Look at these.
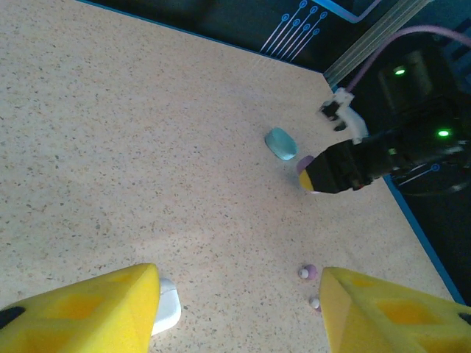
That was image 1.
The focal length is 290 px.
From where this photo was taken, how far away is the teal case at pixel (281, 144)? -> Around 0.482 metres.
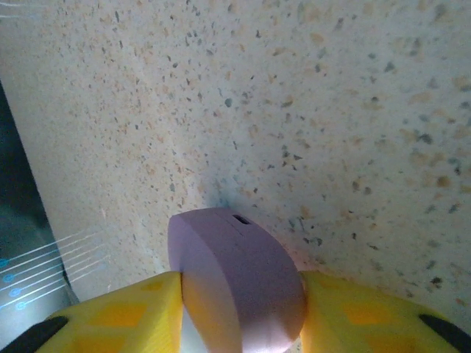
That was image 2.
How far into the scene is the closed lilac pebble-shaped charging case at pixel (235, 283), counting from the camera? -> 0.073 metres from the camera.
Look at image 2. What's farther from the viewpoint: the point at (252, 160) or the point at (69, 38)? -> The point at (69, 38) is the farther one.
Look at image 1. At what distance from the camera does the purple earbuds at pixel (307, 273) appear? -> About 0.384 metres.
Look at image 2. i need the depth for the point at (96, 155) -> Looks like 0.214 metres.
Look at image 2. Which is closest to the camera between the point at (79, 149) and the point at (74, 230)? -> Should be the point at (79, 149).
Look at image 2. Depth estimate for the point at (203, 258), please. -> I'd say 0.082 metres.
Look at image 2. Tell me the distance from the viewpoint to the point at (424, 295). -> Roughly 0.069 metres.
